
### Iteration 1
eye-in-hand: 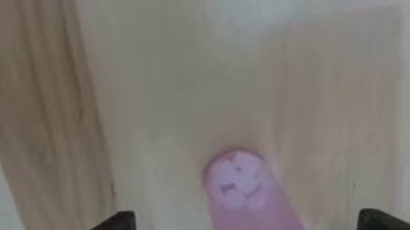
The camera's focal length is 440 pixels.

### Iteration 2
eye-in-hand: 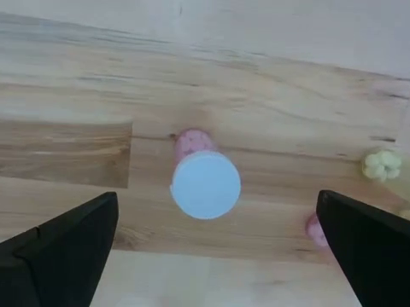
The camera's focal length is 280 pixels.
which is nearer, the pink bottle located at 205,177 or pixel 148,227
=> the pink bottle located at 205,177
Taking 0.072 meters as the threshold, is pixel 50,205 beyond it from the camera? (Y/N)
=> Y
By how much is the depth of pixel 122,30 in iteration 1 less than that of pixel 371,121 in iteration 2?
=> 0.041 meters
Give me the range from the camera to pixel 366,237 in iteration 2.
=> 0.082 meters
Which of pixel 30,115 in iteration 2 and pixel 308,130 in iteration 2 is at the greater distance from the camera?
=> pixel 308,130 in iteration 2
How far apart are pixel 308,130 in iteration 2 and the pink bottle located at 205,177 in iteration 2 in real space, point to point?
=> 0.094 meters
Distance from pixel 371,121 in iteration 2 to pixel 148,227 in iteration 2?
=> 0.152 meters
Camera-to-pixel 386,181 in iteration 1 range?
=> 0.154 meters
